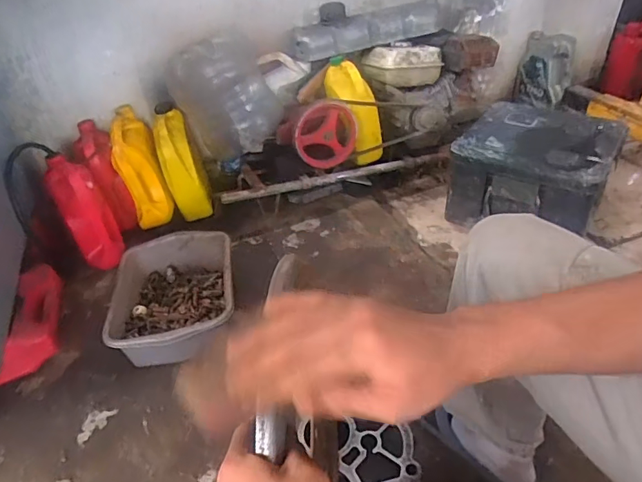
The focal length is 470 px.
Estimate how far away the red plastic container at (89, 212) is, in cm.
122.7
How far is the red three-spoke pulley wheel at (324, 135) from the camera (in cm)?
136.2
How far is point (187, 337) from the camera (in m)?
1.034
